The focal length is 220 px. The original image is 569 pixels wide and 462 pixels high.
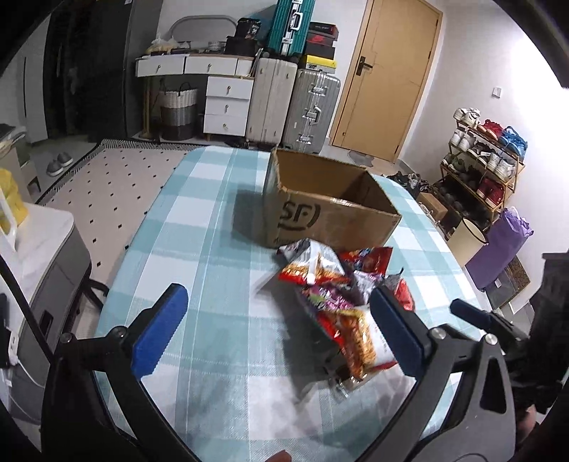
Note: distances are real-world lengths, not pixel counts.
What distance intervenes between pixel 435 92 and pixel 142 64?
11.324ft

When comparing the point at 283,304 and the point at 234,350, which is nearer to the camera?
the point at 234,350

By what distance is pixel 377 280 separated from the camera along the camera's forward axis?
0.297 metres

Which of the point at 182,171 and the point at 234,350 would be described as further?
the point at 182,171

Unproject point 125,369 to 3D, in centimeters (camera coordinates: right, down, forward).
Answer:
(-5.0, 4.7, 4.5)

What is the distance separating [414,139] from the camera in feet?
8.380

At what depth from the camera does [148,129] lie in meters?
1.835

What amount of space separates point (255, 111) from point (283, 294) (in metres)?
1.689

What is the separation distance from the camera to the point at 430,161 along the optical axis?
2.227 meters

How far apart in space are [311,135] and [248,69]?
2.637 feet

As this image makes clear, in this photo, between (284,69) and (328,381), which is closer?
(328,381)

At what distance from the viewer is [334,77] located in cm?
151.7

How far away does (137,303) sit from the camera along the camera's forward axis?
0.257 meters

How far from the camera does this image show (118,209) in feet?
3.493

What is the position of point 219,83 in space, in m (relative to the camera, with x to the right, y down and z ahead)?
(-0.488, -1.145, 1.474)

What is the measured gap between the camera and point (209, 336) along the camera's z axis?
257 mm

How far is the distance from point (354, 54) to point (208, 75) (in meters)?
1.630

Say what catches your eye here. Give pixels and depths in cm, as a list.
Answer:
- wooden door (387, 74): 199.2 cm
- open cardboard box (330, 202): 33.5 cm
